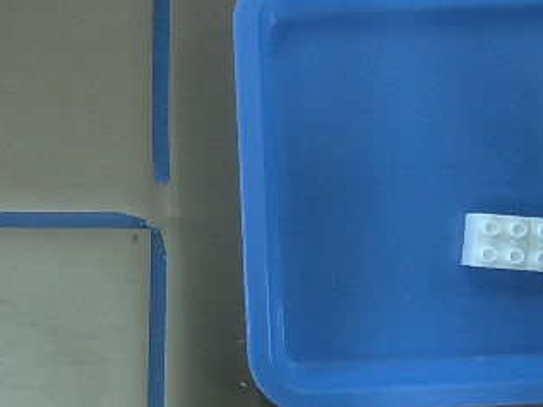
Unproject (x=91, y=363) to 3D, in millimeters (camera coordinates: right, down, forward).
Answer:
(-112, 100, 483)

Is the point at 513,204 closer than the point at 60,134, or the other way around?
the point at 60,134

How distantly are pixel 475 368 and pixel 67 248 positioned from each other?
263 millimetres

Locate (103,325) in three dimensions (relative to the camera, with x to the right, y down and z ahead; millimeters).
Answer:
(-104, 76, 484)

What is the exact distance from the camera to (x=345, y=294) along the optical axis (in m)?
0.502

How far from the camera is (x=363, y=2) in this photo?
500 millimetres

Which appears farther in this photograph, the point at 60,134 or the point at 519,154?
the point at 519,154

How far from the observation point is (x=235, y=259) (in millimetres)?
495

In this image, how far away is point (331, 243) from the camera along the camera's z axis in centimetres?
50.2

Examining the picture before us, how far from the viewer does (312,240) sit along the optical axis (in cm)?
50.0

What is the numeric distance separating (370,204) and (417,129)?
0.178ft

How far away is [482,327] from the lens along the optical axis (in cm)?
51.2

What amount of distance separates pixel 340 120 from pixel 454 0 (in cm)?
9.9

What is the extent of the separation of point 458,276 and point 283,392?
0.134 meters

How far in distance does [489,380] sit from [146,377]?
0.682ft

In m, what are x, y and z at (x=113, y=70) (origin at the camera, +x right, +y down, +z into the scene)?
(-0.097, -0.082, 0.489)

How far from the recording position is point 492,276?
1.685ft

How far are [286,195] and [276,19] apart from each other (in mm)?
108

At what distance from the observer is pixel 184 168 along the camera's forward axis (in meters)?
0.492

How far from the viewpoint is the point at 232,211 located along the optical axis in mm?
495
